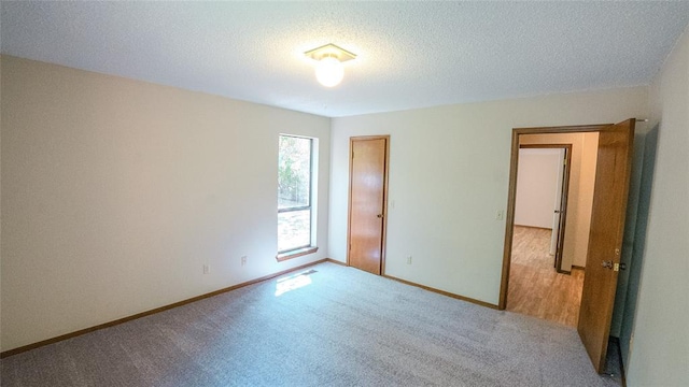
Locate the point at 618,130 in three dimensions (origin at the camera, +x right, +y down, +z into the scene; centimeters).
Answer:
(214, -49, 236)

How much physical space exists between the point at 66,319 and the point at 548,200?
978 cm

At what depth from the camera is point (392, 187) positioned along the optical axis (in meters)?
4.27

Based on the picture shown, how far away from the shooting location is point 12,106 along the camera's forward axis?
7.45 ft

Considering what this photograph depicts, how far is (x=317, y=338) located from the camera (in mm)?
2746

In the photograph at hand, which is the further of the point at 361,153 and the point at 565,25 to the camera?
the point at 361,153

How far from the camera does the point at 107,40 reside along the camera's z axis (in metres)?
1.96

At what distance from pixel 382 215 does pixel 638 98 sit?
291 cm

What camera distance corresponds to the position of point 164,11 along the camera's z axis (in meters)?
1.56

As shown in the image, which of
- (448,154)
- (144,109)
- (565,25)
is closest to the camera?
(565,25)

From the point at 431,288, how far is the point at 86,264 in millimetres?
3695

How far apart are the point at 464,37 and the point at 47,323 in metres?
3.84

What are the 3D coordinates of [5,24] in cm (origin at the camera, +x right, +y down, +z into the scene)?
(-196, -98, 175)

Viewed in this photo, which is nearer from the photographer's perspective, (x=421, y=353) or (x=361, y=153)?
(x=421, y=353)

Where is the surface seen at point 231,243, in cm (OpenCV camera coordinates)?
(-140, 62, 377)

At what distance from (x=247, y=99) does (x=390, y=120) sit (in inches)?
75.1

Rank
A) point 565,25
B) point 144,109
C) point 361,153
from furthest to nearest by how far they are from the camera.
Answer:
point 361,153 > point 144,109 > point 565,25

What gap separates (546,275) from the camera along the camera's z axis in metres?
4.58

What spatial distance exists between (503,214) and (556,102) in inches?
49.2

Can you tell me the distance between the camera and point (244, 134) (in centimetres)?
377

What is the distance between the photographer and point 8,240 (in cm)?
232

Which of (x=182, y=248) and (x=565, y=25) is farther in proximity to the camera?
(x=182, y=248)

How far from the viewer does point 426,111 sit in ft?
12.7
